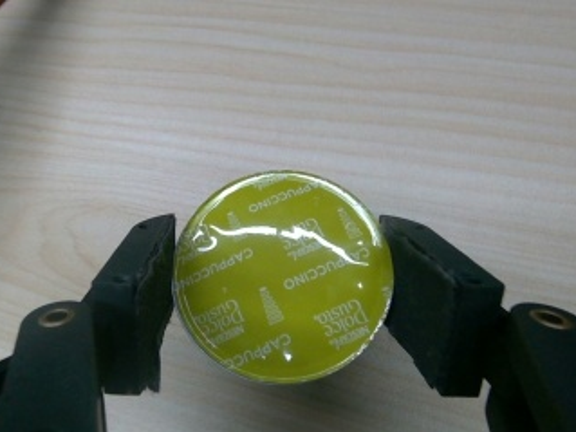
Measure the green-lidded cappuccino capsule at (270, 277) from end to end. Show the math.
Real span ~ 4.9 cm
Opposite edges: (174, 277), (392, 277)
Apparent span = 392 - 174 = 218 px
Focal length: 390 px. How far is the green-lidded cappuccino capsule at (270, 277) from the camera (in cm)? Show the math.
Depth = focal length * real span / apparent span = 390 * 4.9 / 218 = 8.8 cm
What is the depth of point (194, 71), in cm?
18.7
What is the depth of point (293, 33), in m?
0.189
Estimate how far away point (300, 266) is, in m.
0.086
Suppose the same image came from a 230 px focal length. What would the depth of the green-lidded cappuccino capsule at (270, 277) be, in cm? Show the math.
Depth = focal length * real span / apparent span = 230 * 4.9 / 218 = 5.2 cm
